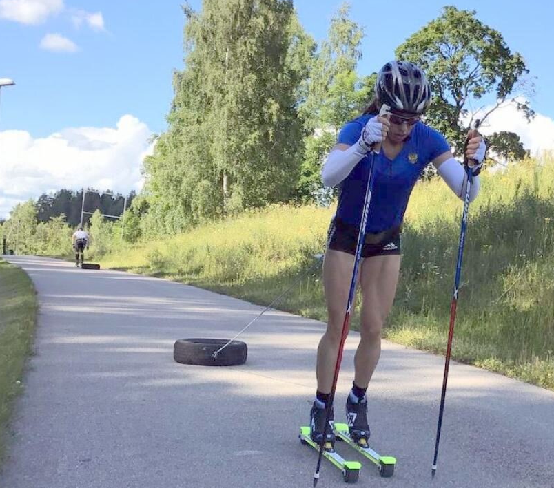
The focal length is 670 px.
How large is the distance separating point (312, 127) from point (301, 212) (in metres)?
23.6

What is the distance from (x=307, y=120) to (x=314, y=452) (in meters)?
42.3

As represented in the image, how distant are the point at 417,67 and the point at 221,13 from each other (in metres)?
32.1

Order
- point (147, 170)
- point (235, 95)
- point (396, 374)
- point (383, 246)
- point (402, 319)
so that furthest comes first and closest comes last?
point (147, 170)
point (235, 95)
point (402, 319)
point (396, 374)
point (383, 246)

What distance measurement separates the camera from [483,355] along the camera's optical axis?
709cm

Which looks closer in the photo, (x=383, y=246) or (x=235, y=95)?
(x=383, y=246)

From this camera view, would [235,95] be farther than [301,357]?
Yes

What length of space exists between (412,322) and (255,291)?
591cm

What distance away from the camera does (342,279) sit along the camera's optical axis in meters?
3.78

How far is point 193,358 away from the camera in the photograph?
6.41 m

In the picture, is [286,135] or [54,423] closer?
[54,423]

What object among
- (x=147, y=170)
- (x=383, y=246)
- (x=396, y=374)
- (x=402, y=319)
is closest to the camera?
(x=383, y=246)

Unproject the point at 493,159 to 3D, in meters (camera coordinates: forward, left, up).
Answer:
(14.83, -4.75, 1.86)

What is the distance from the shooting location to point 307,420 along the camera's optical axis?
457cm

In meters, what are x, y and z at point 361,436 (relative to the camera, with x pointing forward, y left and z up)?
(3.89, -0.49, -1.11)

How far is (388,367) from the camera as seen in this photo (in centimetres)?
663

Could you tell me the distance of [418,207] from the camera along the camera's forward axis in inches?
579

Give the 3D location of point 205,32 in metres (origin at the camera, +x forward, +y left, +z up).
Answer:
(34.74, 3.73, 11.10)

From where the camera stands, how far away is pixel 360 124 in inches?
143

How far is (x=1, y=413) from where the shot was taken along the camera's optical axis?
428 centimetres

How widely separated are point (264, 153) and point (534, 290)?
27141 mm

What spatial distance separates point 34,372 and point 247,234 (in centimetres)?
1566

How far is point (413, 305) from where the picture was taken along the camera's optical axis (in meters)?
9.97
